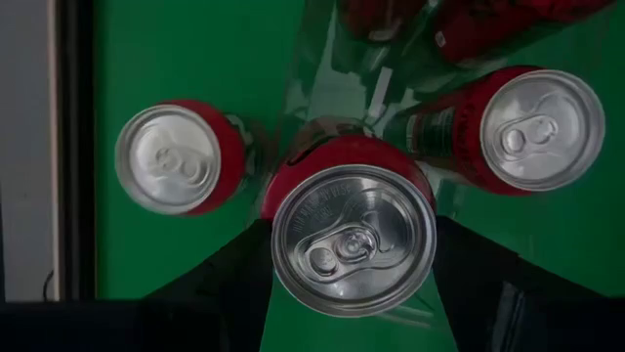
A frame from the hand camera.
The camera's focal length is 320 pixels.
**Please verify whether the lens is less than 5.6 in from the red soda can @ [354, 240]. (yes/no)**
Yes

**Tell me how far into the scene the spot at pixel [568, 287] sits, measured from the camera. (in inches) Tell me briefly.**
That's 2.4 in.

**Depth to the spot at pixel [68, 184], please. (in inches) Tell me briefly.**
I'd say 10.9 in.

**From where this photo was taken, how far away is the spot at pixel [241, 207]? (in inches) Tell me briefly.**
Approximately 11.2 in.

